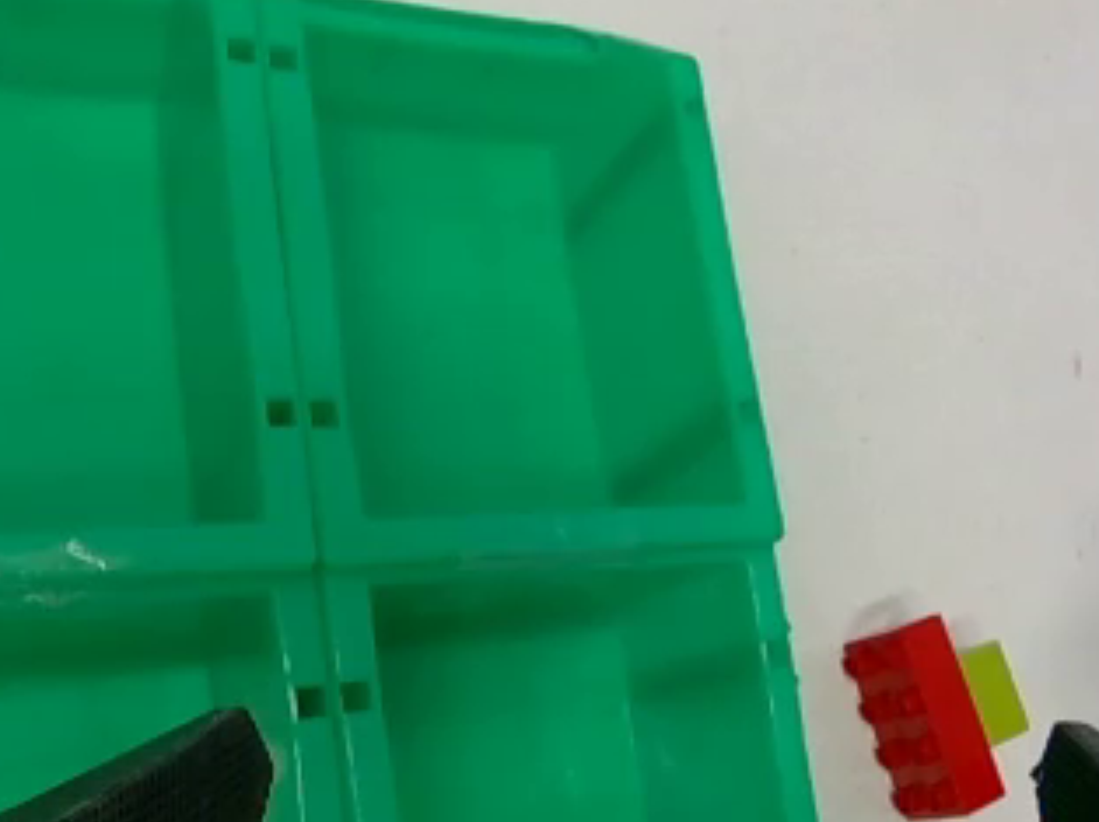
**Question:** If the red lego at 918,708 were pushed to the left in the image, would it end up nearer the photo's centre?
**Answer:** yes

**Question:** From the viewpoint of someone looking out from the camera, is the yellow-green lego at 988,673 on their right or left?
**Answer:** right

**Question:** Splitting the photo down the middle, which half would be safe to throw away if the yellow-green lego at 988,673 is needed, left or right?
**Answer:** left

